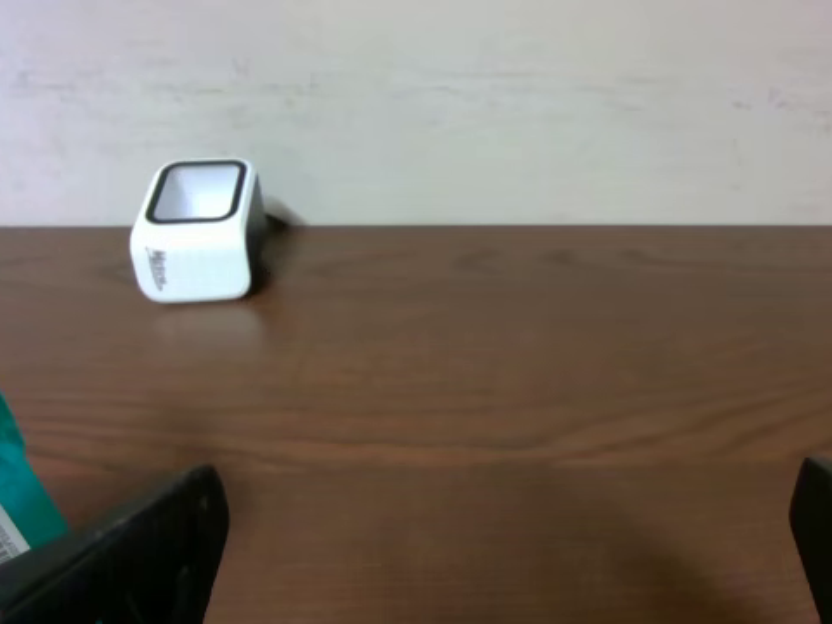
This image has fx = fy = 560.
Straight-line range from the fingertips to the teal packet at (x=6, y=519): 19.0 cm.
